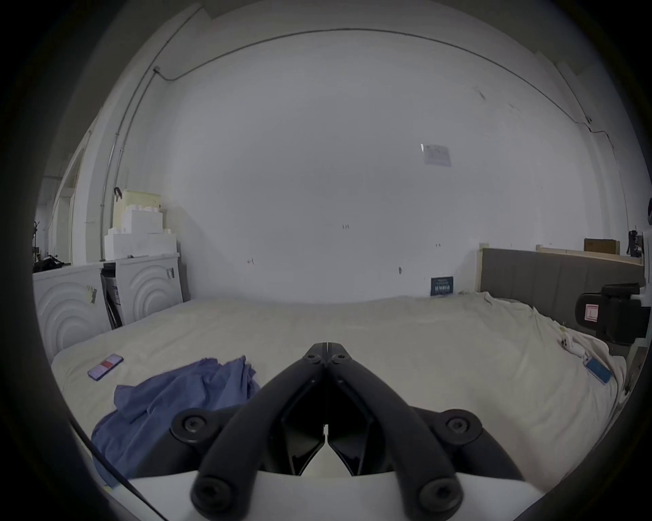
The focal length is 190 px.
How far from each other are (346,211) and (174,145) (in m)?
1.740

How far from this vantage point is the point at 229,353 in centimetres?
53.4

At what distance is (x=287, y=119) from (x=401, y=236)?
3.730 ft

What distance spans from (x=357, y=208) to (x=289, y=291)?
26.76 inches

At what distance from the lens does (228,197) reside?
120.7 centimetres

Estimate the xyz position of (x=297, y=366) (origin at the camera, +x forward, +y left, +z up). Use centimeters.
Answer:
(8.4, 1.4, -5.1)

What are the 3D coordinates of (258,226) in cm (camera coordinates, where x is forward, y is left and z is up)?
(120.4, 44.6, 23.2)

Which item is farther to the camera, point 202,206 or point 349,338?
point 202,206

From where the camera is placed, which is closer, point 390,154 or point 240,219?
point 390,154

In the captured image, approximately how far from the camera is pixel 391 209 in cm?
112.2

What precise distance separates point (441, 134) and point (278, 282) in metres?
1.560

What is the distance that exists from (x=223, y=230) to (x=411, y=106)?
1.651 metres

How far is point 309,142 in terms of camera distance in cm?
112.3

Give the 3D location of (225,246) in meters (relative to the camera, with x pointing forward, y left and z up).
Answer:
(1.238, 0.717, 0.107)

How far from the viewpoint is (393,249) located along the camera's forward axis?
1142mm

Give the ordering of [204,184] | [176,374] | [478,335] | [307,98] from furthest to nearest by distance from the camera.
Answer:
[204,184], [307,98], [478,335], [176,374]

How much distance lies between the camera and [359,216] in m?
1.143

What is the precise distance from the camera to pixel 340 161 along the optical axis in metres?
1.121

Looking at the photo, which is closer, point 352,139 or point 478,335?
point 478,335

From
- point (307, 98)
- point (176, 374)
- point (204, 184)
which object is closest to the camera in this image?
point (176, 374)

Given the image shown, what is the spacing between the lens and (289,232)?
1190mm

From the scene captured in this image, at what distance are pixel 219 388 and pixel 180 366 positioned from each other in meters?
0.189

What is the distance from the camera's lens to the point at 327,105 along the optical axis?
1.080m
